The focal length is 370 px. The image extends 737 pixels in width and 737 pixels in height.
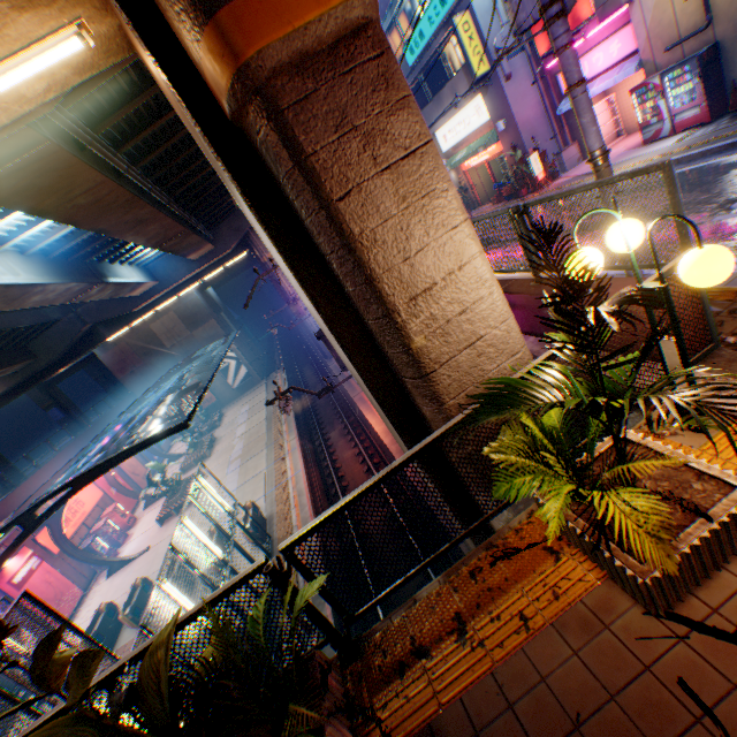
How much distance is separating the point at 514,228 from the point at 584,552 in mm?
4618

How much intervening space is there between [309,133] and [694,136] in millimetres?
15022

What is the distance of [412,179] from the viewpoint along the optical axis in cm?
349

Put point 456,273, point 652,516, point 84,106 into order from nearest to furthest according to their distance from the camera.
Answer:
1. point 652,516
2. point 456,273
3. point 84,106

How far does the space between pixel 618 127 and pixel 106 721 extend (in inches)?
982

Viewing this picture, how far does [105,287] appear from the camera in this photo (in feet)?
70.2

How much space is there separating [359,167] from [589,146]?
3.51m

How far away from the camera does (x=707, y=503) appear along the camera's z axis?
2.50 metres

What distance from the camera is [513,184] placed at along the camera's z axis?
18.5 metres

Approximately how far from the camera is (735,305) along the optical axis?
15.5 feet

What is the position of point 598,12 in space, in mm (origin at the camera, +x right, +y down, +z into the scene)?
(8280, -12845, 13281)

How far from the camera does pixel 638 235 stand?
9.96ft

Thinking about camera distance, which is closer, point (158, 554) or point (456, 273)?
point (456, 273)

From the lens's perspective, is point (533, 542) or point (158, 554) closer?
point (533, 542)

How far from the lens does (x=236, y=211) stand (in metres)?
31.4

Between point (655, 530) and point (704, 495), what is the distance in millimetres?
655

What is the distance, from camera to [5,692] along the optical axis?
5277 mm

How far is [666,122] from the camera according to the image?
13078mm

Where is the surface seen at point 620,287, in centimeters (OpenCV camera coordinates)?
(314, -101, 460)

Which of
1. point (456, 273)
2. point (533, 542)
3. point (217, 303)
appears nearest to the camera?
point (533, 542)

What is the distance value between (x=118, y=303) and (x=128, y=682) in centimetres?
3482

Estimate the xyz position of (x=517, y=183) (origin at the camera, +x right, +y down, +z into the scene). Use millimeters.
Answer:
(7828, -9702, 19344)
